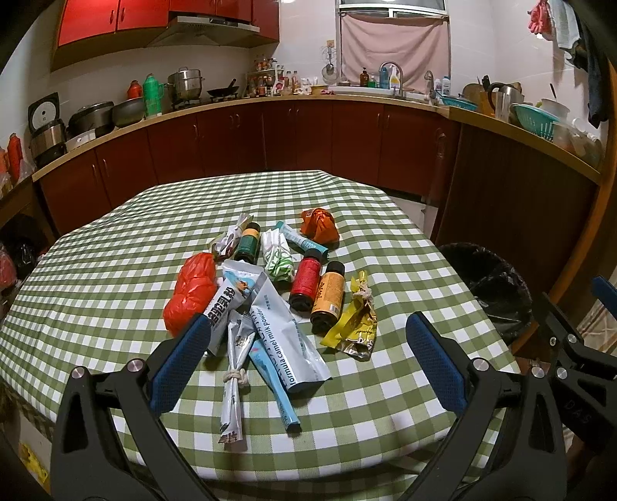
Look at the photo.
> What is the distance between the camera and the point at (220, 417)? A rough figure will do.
13 cm
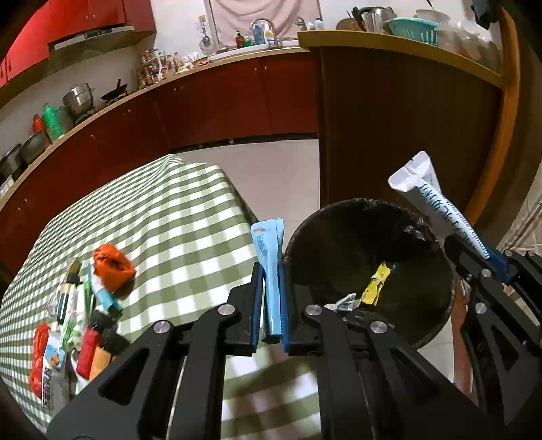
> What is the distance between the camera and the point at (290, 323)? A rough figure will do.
7 cm
